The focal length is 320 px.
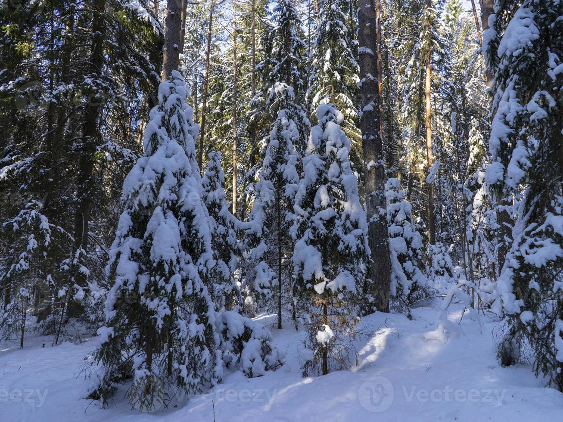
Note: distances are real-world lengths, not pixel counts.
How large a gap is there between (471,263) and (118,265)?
8675 mm

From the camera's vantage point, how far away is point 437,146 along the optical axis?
17462 millimetres

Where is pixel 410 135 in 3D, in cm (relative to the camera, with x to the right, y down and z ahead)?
(681, -398, 1637)

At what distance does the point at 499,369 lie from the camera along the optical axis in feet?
13.6

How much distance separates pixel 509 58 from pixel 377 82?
4075 millimetres

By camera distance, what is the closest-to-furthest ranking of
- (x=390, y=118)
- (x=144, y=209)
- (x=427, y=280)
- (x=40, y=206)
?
(x=144, y=209)
(x=40, y=206)
(x=427, y=280)
(x=390, y=118)

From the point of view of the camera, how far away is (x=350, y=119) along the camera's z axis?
14793 mm

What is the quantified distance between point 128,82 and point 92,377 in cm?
837

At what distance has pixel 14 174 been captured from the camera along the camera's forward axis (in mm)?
8646

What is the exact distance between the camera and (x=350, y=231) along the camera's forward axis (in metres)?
5.60

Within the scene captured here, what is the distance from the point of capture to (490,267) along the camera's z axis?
11.9 metres

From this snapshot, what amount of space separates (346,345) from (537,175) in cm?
434

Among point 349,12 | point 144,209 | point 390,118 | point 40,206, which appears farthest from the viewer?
point 390,118

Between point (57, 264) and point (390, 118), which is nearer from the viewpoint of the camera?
point (57, 264)

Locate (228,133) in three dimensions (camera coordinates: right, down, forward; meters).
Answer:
(-3.37, -5.03, 20.51)

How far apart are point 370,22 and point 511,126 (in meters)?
5.42

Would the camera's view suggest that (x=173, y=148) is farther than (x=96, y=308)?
No

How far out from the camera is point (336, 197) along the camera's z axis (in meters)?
5.78

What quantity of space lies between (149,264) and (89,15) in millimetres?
9164

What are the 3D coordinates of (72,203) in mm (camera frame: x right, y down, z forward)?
(-6252, -226, 9643)

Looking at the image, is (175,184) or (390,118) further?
(390,118)

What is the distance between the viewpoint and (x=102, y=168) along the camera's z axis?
936 centimetres

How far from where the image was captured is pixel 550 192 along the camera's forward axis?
13.3 ft
